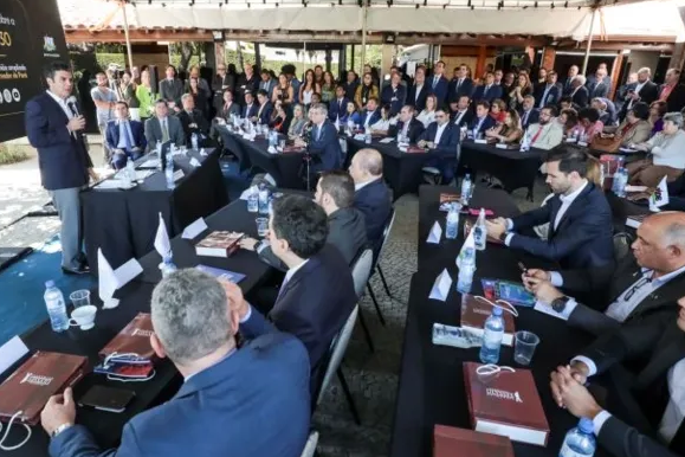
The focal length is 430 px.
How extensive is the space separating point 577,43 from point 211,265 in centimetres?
1270

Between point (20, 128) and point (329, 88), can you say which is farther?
point (329, 88)

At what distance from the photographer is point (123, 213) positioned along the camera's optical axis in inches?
155

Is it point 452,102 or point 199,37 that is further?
point 199,37

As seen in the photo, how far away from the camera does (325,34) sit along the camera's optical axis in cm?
1103

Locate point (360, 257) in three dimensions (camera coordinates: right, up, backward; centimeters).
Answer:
(10, -17, -250)

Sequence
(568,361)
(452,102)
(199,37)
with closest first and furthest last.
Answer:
(568,361) → (452,102) → (199,37)

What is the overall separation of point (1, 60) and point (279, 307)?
4.53 metres

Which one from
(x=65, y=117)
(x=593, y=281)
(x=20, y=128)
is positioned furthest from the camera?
(x=20, y=128)

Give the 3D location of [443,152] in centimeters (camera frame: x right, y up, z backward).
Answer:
(137, 105, -611)

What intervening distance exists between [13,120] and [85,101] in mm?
7425

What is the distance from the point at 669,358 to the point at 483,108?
235 inches

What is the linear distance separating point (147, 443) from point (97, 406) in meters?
0.55

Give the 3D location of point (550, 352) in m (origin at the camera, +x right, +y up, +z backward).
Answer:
(0.85, -0.51, -1.84)

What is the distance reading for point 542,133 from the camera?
654cm

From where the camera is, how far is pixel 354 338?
3337 mm

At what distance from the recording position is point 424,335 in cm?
189

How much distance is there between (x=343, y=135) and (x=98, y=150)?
20.5 feet

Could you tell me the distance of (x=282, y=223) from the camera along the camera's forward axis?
191 cm

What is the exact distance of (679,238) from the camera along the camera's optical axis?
2.04m

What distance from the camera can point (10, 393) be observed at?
4.72ft

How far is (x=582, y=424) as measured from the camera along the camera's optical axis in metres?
1.31

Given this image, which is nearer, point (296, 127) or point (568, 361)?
point (568, 361)
